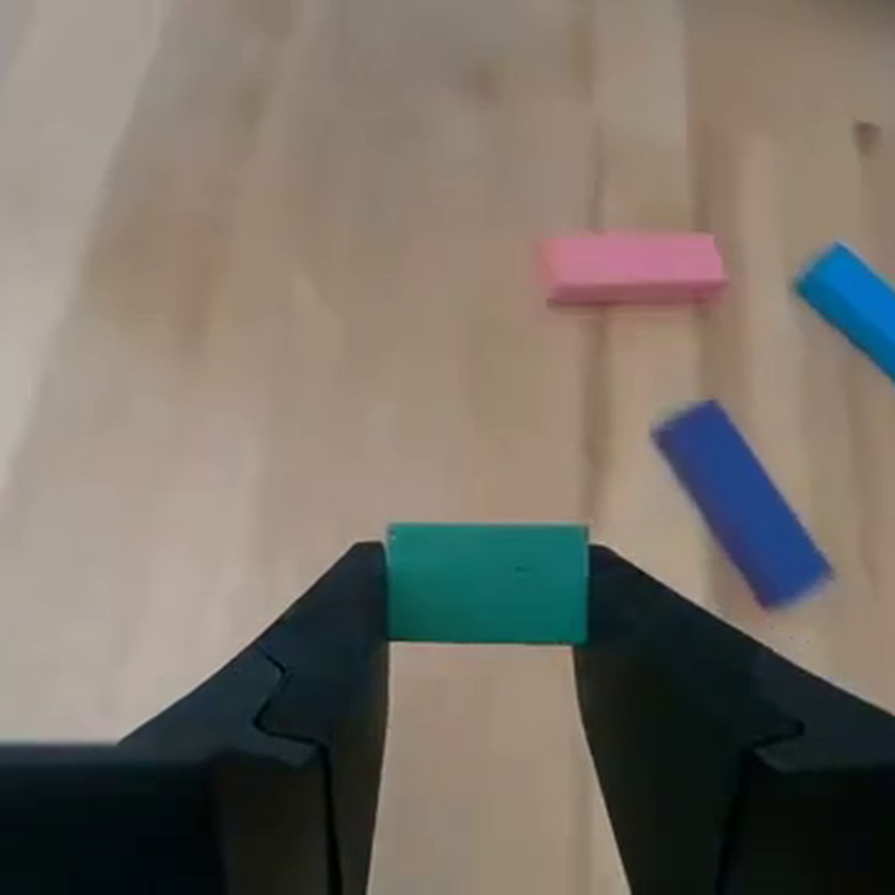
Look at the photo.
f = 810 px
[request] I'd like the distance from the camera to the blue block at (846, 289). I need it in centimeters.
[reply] Its depth is about 33.8 centimeters.
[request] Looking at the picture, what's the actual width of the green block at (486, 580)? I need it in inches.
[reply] Around 0.5 inches, I'd say.
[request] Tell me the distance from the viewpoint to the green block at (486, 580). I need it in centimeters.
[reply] 9.3 centimeters, roughly.
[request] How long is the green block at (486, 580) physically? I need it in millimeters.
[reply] About 23 millimeters.
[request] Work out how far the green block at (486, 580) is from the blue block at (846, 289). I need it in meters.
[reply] 0.315 meters
